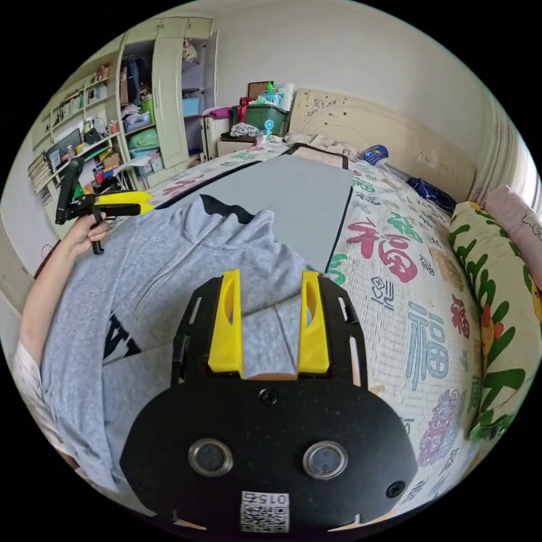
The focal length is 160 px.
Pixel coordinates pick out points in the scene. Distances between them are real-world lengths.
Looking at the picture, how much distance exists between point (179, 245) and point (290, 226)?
30.3 centimetres

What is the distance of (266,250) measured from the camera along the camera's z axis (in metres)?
0.350

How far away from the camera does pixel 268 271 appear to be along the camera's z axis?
0.329 meters

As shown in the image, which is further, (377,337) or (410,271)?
(410,271)

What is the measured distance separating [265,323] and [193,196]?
1.851 ft

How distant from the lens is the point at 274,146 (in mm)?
1304

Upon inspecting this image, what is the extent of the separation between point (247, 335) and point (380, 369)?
0.257 metres

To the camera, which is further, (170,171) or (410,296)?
(170,171)

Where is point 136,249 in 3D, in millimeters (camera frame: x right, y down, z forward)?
(-375, -67, 351)

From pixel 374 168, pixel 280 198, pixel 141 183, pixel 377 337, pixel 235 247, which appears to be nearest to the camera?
pixel 377 337

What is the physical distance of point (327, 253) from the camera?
0.379m

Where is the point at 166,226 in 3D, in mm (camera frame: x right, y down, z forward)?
(-318, -145, 414)

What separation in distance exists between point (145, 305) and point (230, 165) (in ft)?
3.212

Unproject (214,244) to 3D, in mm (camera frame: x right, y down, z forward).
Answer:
(-130, -68, 357)

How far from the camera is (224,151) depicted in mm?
1645

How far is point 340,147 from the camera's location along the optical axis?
128.3cm

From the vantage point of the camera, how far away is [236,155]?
3.389ft

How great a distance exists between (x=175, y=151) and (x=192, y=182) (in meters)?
2.467

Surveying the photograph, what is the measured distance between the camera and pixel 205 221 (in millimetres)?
420

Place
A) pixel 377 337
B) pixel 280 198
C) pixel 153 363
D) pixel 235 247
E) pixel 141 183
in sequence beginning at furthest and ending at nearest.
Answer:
pixel 141 183 > pixel 280 198 > pixel 235 247 > pixel 377 337 > pixel 153 363

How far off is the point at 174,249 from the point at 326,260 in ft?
1.230

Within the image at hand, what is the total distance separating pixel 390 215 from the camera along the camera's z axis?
1.877 ft
